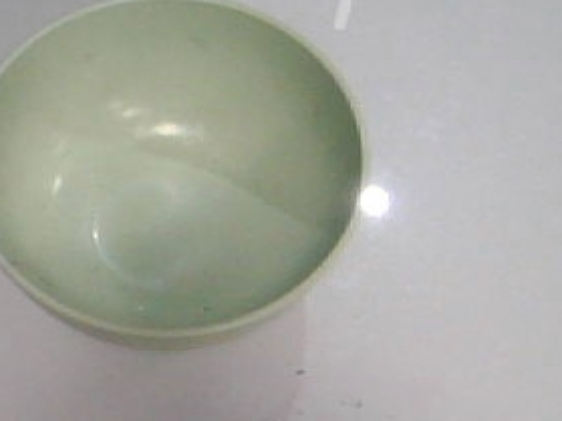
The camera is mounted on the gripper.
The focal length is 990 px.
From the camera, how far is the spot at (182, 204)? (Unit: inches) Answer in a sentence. The estimated depth of the spot at (182, 204) from the camera is 14.6 inches.
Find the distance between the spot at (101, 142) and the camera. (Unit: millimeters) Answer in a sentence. In camera coordinates, the spot at (101, 142) has a depth of 371 millimeters.
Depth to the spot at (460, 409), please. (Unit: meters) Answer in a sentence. The camera is separated from the spot at (460, 409) by 0.358 meters.
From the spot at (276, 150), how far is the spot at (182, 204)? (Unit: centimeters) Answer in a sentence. The spot at (276, 150) and the spot at (182, 204) sit about 4.1 centimeters from each other.
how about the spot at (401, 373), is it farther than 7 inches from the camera yes
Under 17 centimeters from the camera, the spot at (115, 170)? no
